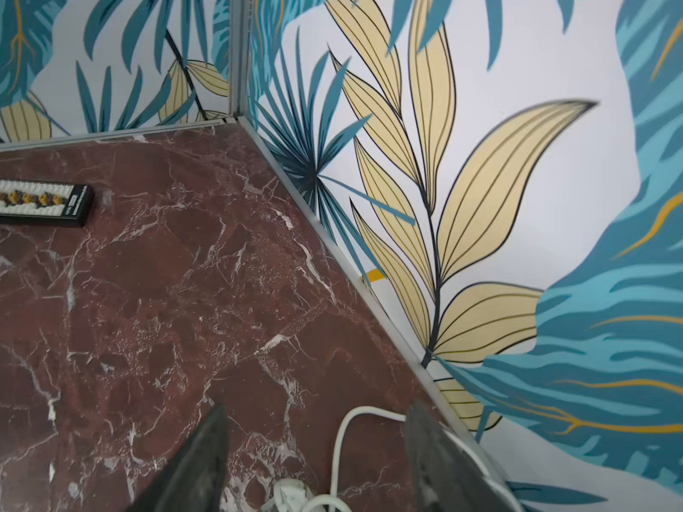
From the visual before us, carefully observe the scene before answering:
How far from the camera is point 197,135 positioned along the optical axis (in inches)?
22.55

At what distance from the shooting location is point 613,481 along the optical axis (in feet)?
1.055

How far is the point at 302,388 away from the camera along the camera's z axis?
0.375m

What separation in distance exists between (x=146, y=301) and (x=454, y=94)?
0.445m

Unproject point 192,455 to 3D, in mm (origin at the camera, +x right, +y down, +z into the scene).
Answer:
(-37, 46, 68)

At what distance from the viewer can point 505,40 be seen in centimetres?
27.3

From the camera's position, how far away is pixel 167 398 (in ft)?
1.041

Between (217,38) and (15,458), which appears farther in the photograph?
(217,38)

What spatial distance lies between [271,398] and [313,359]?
7.3cm

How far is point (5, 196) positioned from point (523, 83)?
0.642m

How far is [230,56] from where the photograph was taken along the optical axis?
599mm

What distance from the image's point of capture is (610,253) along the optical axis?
10.56 inches

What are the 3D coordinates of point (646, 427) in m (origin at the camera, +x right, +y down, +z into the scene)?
(0.273, 0.144, 0.288)

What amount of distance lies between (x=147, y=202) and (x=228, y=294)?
209 millimetres

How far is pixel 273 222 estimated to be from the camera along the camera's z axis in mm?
513

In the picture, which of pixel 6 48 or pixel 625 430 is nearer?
pixel 625 430

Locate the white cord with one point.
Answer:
(341,439)

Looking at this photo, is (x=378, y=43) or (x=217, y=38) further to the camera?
(x=217, y=38)
